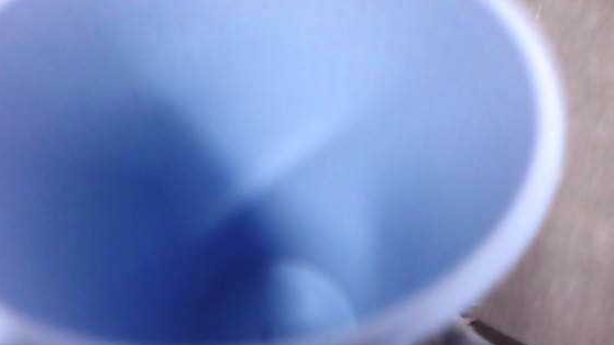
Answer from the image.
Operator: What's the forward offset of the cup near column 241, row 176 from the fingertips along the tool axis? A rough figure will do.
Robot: around 1 centimeter
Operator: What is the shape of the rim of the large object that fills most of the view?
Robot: The rim is rounded.
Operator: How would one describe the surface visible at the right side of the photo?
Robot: A plain, brownish-grey surface
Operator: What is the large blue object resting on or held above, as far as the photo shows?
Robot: The large blue object is on or just above a brownish surface.
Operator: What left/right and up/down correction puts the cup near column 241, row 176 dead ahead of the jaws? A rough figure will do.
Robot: 1 centimeter left, 4 centimeters up
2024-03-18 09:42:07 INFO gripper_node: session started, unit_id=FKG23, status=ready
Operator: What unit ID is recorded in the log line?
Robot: The unit ID recorded in the log line is FKG23.
